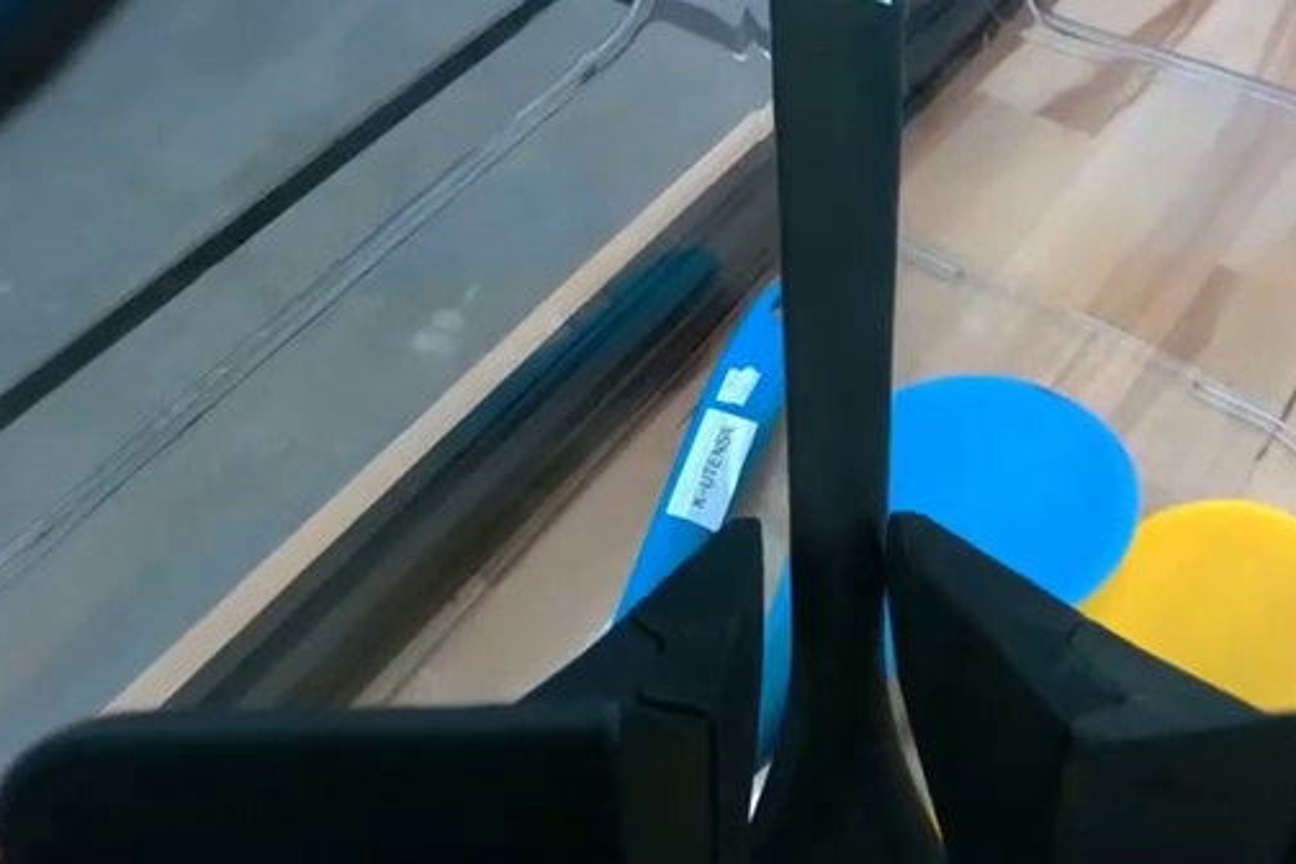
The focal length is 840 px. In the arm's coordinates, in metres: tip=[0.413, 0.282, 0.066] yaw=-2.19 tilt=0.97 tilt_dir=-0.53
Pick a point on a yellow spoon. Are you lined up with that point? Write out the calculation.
Yellow spoon: pixel (1243, 592)
Where the gripper would land if lowered vertically: (833, 554)
Error right in the image ≈ 0.073 m
Error up in the image ≈ 0.013 m, after correcting for the viewing angle (in raw pixels, the point is below the landing spot)
Image right, in the arm's axes = (cos(yaw), sin(yaw)) = (cos(-2.19), sin(-2.19)) = (-0.580, -0.814)
Image up, in the arm's axes = (-sin(yaw), cos(yaw)) = (0.814, -0.580)
Move = error right × image right + error up × image up = 0.073 × (-0.580, -0.814) + 0.013 × (0.814, -0.580) = (-0.032, -0.067) m
Goal = tip + move = (0.413, 0.282) + (-0.032, -0.067) = (0.381, 0.215) m
Distance to move = √((-0.032)² + (-0.067)²) = 0.074 m
Lined up (within 0.02 m)? 0.074 ≥ 0.02, so no
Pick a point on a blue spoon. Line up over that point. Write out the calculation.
Blue spoon: pixel (1009, 464)
Where the gripper would land if lowered vertically: (833, 554)
Error right in the image ≈ 0.033 m
Error up in the image ≈ 0.036 m
Image right, in the arm's axes = (cos(yaw), sin(yaw)) = (cos(-2.19), sin(-2.19)) = (-0.580, -0.814)
Image up, in the arm's axes = (-sin(yaw), cos(yaw)) = (0.814, -0.580)
Move = error right × image right + error up × image up = 0.033 × (-0.580, -0.814) + 0.036 × (0.814, -0.580) = (0.010, -0.048) m
Goal = tip + move = (0.413, 0.282) + (0.010, -0.048) = (0.423, 0.234) m
Distance to move = √(0.010² + (-0.048)²) = 0.049 m
Lined up already (within 0.02 m)? 0.049 ≥ 0.02, so no
